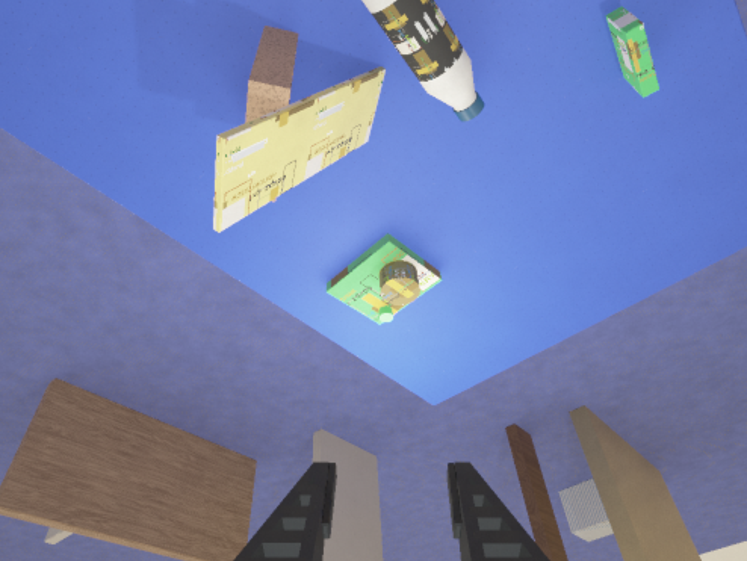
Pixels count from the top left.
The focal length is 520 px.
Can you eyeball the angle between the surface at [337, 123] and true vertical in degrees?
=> 34 deg.
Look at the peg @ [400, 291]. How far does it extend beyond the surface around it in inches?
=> 1.3 in.
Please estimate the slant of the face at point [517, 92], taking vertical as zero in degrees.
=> 90 deg.
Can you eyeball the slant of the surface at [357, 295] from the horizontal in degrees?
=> 0 deg.
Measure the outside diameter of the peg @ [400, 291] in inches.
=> 2.0 in.
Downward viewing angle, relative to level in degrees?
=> 46 deg.
